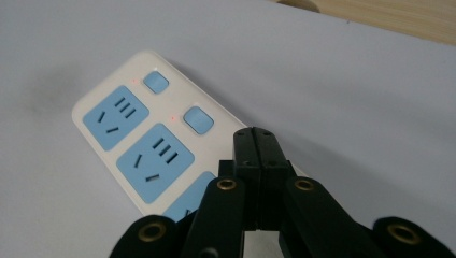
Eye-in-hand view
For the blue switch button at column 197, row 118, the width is 1.1 centimetres.
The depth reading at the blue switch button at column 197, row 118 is 13.3 centimetres.
